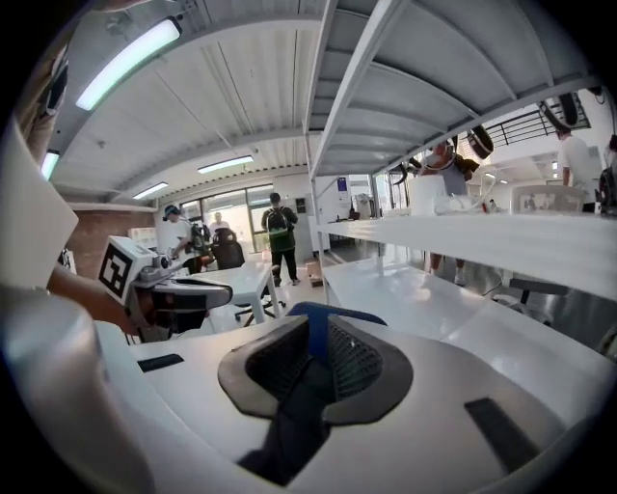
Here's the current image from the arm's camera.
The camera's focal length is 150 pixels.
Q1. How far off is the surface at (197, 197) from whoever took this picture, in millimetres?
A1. 3947 millimetres.

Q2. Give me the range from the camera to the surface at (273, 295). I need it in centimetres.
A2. 123.6 centimetres.

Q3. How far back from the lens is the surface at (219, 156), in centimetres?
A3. 265.2 centimetres.

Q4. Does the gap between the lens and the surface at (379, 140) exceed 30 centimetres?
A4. Yes.

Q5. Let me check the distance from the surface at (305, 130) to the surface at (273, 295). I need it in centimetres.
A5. 144.1 centimetres.

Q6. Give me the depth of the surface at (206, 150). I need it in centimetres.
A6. 205.8 centimetres.

